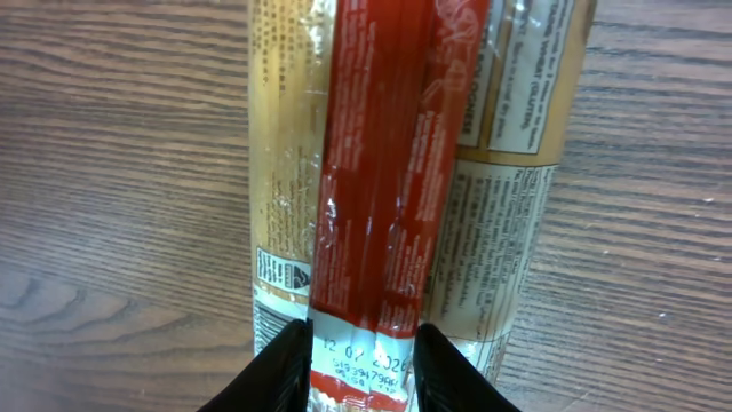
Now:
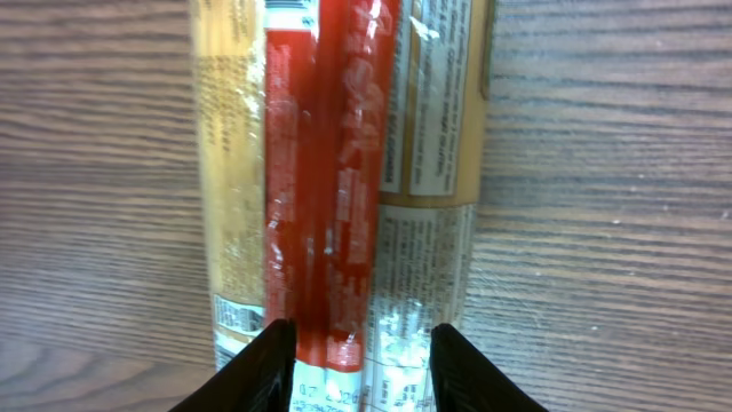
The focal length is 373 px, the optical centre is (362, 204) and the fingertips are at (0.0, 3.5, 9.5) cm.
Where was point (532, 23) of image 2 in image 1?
out of view
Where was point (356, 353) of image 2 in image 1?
[410, 318]
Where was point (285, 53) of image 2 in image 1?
out of view
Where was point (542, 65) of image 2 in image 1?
[648, 11]
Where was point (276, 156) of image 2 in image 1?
[343, 94]
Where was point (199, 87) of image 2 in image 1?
[256, 16]
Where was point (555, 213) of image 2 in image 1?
[636, 186]
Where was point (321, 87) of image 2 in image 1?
[407, 14]
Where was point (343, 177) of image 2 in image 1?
[422, 121]
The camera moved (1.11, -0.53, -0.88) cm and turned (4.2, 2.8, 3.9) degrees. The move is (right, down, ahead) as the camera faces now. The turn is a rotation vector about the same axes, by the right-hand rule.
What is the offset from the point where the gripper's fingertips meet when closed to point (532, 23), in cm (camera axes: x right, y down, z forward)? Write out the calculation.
Match in image 1: out of view, so can't triangulate
Depth ≈ 10.5 cm
Right of the camera = (x - centre x) × depth / focal length = (532 - 362) × 10.5 / 373 = 4.8 cm
Down from the camera = (y - centre y) × depth / focal length = (23 - 204) × 10.5 / 373 = -5.1 cm
Offset = (right, down, depth) - fingertips = (4.8, -5.1, 10.5) - (0.0, 3.5, 9.5) = (4.8, -8.6, 1.0) cm
Is that point where the fingertips would close? no
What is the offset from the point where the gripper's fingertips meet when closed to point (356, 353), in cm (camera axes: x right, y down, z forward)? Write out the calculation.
Match in image 1: (410, 318)
Lens distortion: small
Without the rotation = (410, 318) rotated by (-4.2, -2.8, -3.9) degrees = (401, 345)
Shift in x = 401 - 356 = 45 px
Pixels from centre = 401 - 362 = 39 px
Depth = (focal length × move right - pixels from centre × move ahead) / shift = (373 × 1.11 - 39 × (-0.88)) / 45 = (414.03 - (-34.32)) / 45 = 448.35 / 45 = 10.0 cm
Right of the camera = (x - centre x) × depth / focal length = (356 - 362) × 10.0 / 373 = -0.2 cm
Down from the camera = (y - centre y) × depth / focal length = (353 - 204) × 10.0 / 373 = 4.0 cm
Offset = (right, down, depth) - fingertips = (-0.2, 4.0, 10.0) - (0.0, 3.5, 9.5) = (-0.2, 0.5, 0.5) cm
Is that point where the fingertips would close? yes
